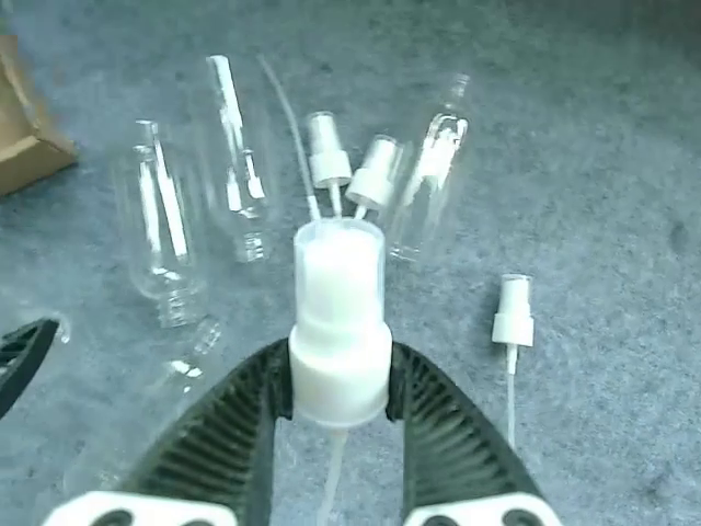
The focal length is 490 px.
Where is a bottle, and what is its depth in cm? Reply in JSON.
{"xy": [157, 194], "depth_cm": 29.1}
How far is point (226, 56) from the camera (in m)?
0.300
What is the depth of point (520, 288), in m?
0.287
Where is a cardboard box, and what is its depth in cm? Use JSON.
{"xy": [35, 150], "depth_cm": 25.2}
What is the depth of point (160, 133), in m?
0.294
